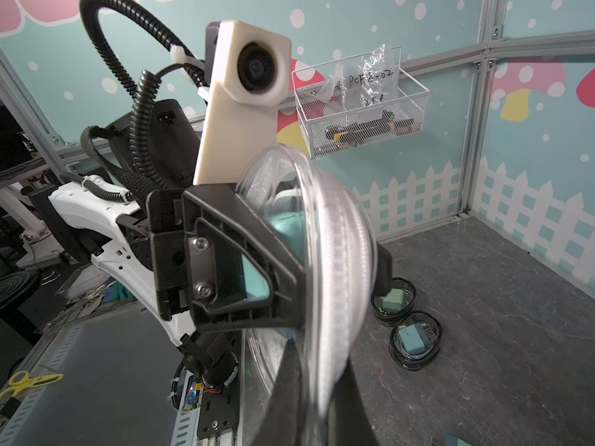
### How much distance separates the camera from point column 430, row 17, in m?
0.554 m or so.

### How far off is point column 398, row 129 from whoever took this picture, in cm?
It's 52.1 cm away.

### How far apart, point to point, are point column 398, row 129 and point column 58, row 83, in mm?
~698 mm

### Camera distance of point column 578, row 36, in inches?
I'd say 16.2 in.

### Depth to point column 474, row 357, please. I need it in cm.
The depth is 44.4 cm.

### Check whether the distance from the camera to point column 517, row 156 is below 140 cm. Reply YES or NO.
YES

